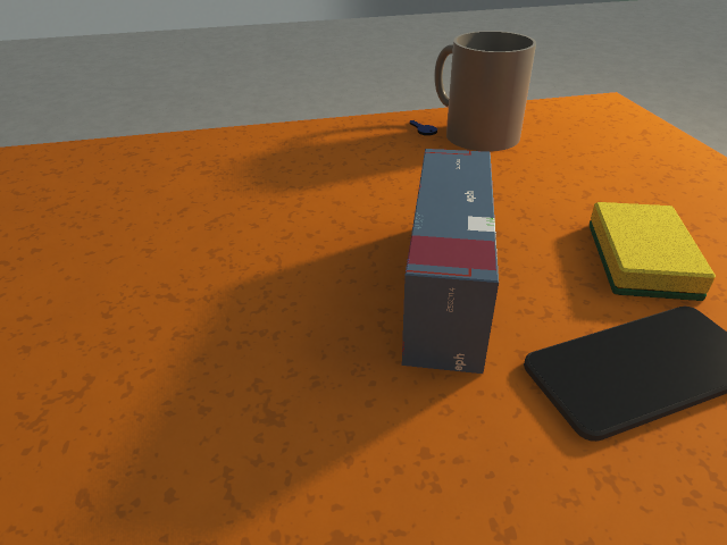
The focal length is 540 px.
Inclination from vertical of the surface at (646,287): 2°
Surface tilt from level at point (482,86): 90°
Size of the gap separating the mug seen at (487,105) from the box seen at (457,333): 7 inches
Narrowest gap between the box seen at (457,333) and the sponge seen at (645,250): 4 inches
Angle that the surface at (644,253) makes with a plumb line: 90°
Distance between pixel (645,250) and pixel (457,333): 7 inches
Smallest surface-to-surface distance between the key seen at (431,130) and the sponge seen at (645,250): 9 inches
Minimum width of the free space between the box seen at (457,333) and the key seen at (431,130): 8 inches
